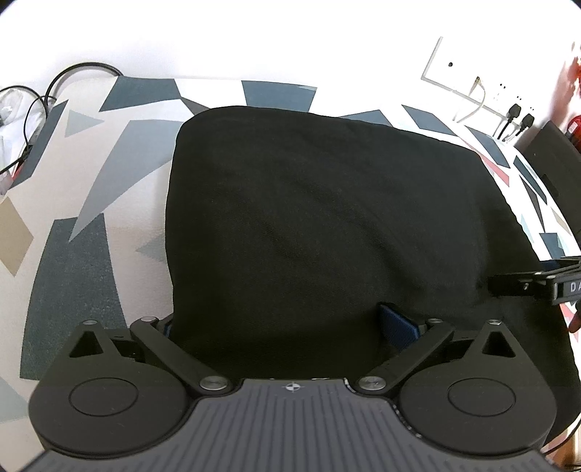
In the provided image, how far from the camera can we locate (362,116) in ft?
1.113

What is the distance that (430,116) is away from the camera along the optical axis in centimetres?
41.7

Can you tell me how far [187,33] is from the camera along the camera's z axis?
0.853ft

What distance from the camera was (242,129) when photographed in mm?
149

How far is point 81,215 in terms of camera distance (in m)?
0.168

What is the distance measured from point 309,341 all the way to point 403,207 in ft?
0.354

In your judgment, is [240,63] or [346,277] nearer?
[346,277]

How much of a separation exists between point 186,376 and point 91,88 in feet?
1.309

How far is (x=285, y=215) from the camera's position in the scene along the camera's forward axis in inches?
5.46

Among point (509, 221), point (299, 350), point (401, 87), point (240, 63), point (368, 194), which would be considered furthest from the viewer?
point (401, 87)

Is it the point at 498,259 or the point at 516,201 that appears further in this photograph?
the point at 516,201

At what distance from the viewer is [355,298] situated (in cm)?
13.8

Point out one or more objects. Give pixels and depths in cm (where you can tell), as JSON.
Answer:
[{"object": "black box", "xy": [556, 163]}, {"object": "black garment", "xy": [327, 218], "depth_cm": 14.7}]

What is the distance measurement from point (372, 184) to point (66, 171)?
0.272 m

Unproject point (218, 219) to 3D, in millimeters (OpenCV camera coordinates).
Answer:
(-37, -12, 127)

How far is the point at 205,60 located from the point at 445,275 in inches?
15.15

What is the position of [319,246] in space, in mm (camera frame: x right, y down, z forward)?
(12, 1, 140)

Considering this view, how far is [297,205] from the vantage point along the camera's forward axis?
0.143 metres
